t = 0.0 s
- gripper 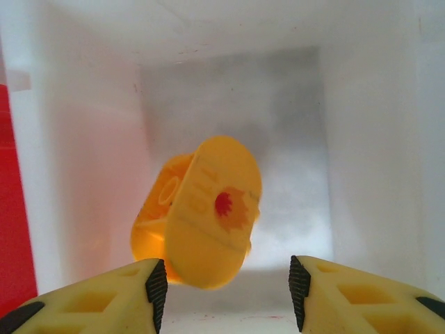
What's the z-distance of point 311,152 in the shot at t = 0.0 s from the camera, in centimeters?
14.8 cm
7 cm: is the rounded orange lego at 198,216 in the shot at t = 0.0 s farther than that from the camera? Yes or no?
yes
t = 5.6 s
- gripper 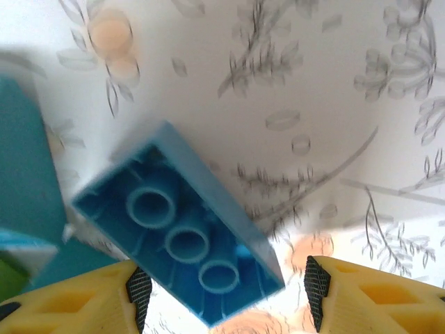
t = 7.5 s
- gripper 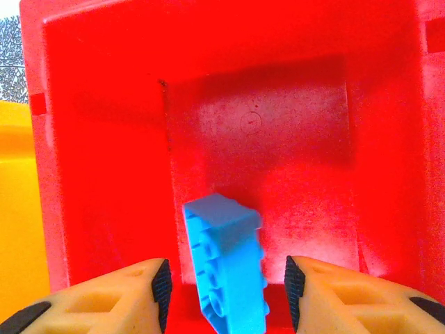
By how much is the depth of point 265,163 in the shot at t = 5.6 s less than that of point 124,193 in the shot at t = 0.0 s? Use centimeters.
2.5 cm
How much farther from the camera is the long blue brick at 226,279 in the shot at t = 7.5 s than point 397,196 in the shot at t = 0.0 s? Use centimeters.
2.9 cm
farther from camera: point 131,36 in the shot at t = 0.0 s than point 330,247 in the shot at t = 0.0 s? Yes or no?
no
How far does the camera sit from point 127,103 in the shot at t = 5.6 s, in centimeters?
8.7 cm
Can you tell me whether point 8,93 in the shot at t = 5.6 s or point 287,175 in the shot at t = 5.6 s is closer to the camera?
point 8,93 in the shot at t = 5.6 s
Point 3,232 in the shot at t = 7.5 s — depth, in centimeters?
19.7 cm
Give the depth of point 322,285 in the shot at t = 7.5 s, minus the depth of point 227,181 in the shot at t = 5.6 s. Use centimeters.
-3.0 cm
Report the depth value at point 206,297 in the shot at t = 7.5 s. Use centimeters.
12.4 cm
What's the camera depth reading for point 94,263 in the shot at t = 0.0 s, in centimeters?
9.4 cm
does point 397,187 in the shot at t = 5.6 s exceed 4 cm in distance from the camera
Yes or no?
yes
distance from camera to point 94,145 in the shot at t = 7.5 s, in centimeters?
10.1 cm
